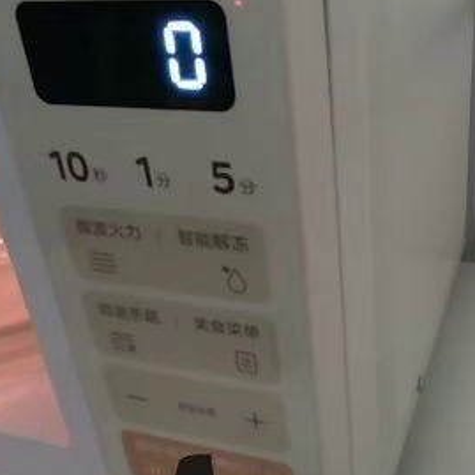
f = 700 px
Which would the camera see as farther away: the dark digital display or the button at pixel (175, 405)?
button

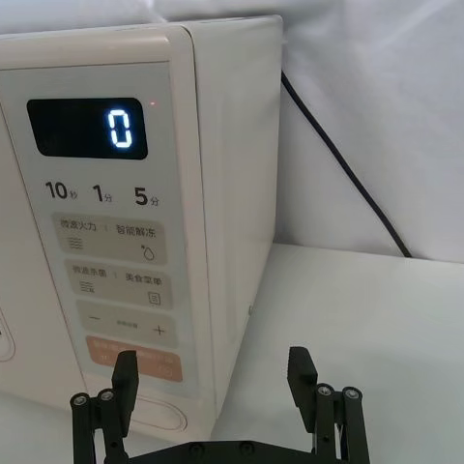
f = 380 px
Which would the camera see as farther away: the button at pixel (108, 319) or the dark digital display?
button

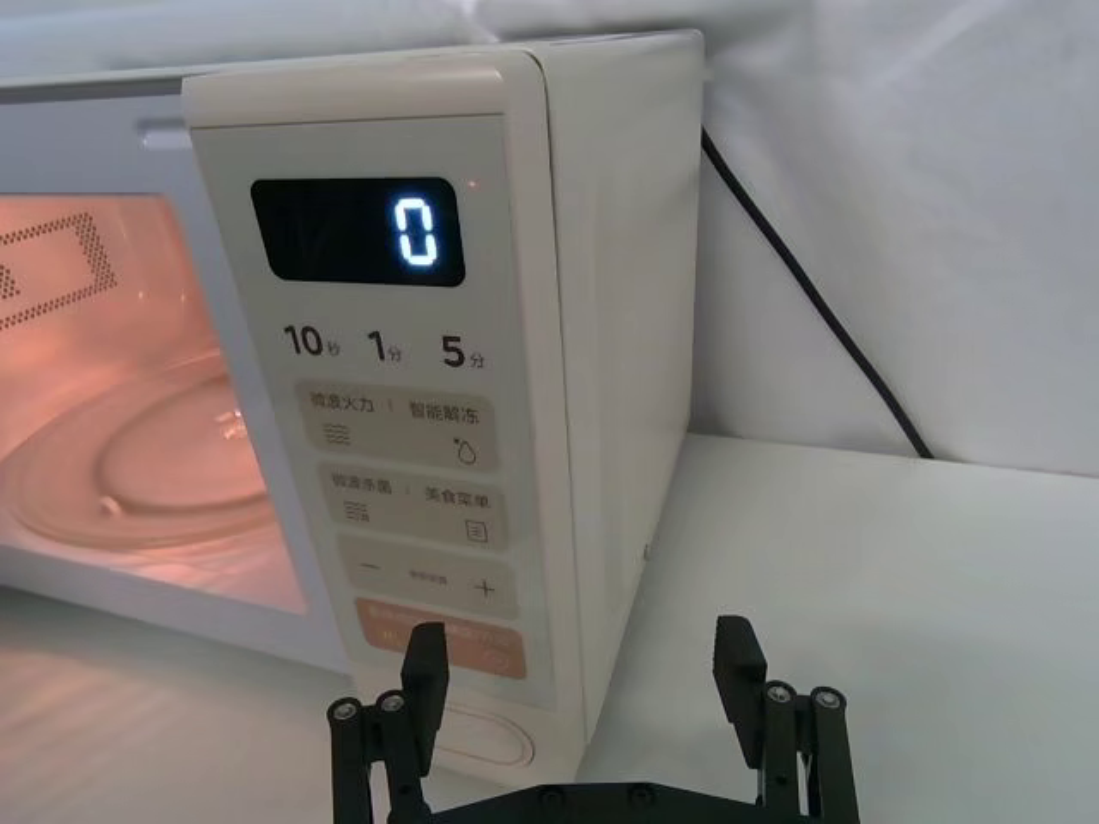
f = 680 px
Which would the camera see as farther away: the button at pixel (402, 570) or the dark digital display?
button

